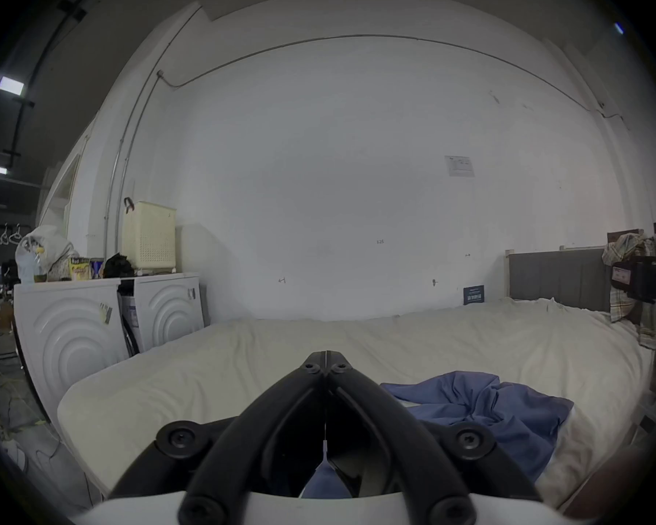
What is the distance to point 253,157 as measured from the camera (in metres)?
1.351

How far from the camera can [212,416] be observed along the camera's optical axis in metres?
0.340

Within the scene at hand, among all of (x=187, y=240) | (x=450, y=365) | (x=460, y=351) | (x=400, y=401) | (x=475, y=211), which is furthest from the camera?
(x=187, y=240)

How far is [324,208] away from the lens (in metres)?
1.287

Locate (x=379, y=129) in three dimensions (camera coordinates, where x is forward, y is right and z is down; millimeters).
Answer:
(1252, 367, -941)

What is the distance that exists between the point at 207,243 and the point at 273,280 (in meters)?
0.606

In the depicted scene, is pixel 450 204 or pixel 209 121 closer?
pixel 450 204

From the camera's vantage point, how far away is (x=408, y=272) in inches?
48.26

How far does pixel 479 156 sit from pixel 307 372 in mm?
1796

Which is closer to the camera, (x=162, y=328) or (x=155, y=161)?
(x=162, y=328)

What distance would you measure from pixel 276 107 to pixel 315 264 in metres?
1.308

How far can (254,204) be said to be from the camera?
1.343 m

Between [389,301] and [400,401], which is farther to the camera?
[389,301]

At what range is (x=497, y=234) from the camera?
45.38 inches

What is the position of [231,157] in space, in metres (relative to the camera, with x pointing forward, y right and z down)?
(1.372, -0.744, -0.821)

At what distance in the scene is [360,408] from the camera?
0.208 ft

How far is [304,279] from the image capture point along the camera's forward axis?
129.4 cm

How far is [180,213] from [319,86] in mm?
1555

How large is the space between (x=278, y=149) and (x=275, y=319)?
46.49 inches

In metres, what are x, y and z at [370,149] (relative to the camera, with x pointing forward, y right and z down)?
(1.259, 0.291, -0.764)

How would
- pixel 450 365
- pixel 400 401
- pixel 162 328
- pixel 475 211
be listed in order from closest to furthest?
pixel 400 401, pixel 450 365, pixel 162 328, pixel 475 211

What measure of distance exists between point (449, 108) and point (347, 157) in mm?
1021

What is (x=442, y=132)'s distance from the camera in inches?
47.28
